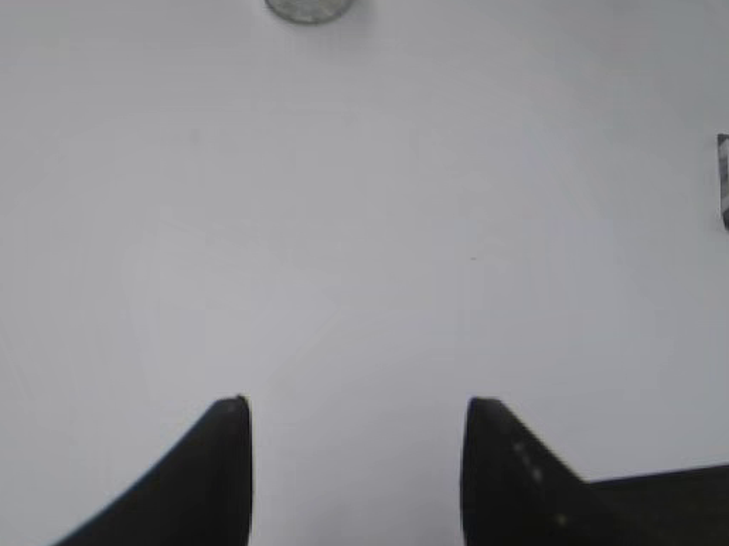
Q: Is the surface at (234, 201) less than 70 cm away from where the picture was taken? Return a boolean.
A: true
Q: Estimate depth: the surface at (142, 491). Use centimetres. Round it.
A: 9 cm
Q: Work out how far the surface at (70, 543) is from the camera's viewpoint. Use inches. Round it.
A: 3 in
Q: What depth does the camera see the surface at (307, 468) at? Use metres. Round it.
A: 0.31 m
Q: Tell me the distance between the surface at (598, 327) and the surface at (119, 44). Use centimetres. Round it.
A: 32 cm
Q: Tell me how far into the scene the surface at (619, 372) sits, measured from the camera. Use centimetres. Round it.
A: 35 cm
